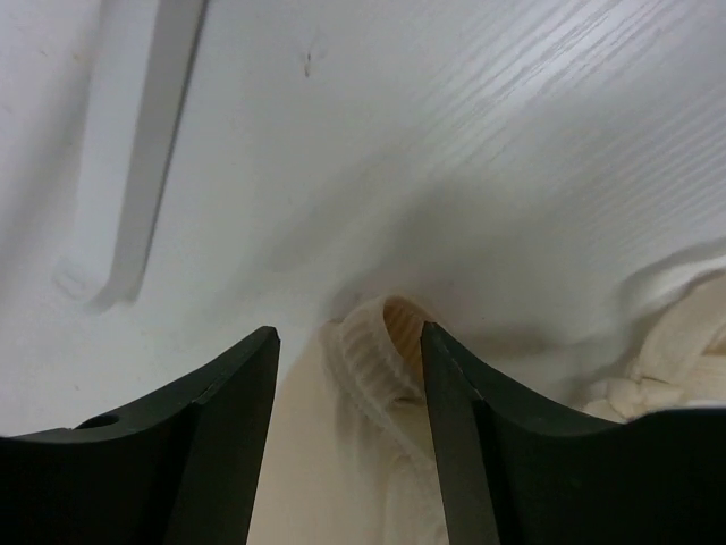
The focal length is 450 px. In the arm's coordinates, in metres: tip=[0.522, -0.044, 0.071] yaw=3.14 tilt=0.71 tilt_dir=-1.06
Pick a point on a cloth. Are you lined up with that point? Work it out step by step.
Cloth: at (348, 476)
Spot straight below the gripper: (362, 322)
Offset right in the picture ~ -0.007 m
Offset up in the picture ~ -0.067 m
Picture right, in the arm's axes = (cos(yaw), sin(yaw)) = (cos(3.14), sin(3.14)) = (-1.000, 0.002)
Picture up, in the arm's axes = (-sin(yaw), cos(yaw)) = (-0.002, -1.000)
Move = offset right * picture right + offset up * picture up = -0.007 * (-1.000, 0.002) + (-0.067) * (-0.002, -1.000) = (0.007, 0.067) m
Target = tip + move = (0.522, -0.044) + (0.007, 0.067) = (0.529, 0.023) m
Length of the move = sqrt(0.007**2 + 0.067**2) = 0.067 m
Lined up (within 0.02 m)? 0.067 >= 0.02, so no
